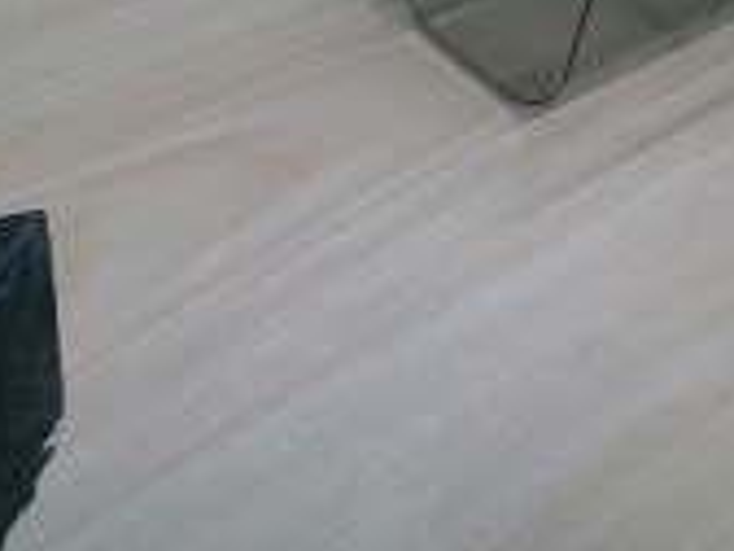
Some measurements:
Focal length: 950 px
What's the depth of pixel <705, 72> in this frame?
0.26 m
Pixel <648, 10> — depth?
0.24 m
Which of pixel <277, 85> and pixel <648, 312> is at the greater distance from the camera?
pixel <277, 85>
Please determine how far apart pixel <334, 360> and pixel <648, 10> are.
0.12 m
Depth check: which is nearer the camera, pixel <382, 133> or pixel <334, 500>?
pixel <334, 500>
